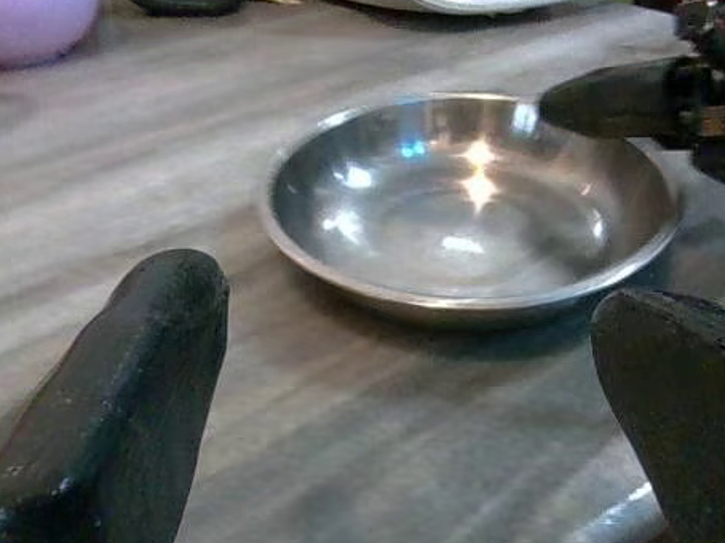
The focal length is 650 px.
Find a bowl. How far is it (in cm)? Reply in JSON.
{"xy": [465, 202], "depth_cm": 28.4}
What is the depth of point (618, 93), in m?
0.252
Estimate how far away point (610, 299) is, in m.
0.102
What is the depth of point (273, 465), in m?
0.170
